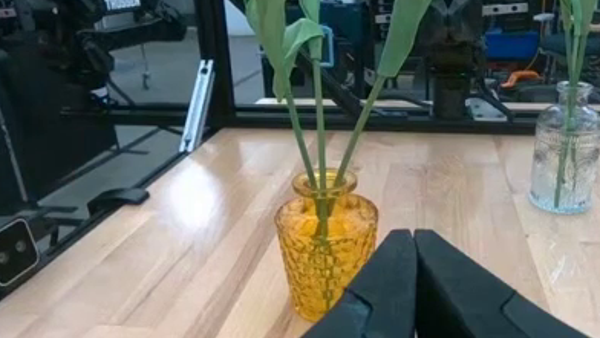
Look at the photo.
Along the camera's viewing axis, how much farther is the surface at (545, 57) than the surface at (482, 55)? Measure in cm. 292.3
What's the spatial distance between the surface at (482, 55) and the surface at (538, 60)? Measure in cm. 343.0
how far between the surface at (545, 57) and the surface at (406, 250)
Measure in cm. 409.3
is the camera less than 100 cm away from the surface at (172, 230) Yes.
Need to know the nearer one: the surface at (216, 334) or the surface at (538, 60). surface at (216, 334)
From where this photo was taken, how far away is the surface at (28, 198)? Measure in cm. 265.0
Depth of the surface at (406, 250) from the viewer? Measure in cm. 9.1
For the log: distance between the surface at (216, 334) and the surface at (28, 198)? Measure in cm. 262.2
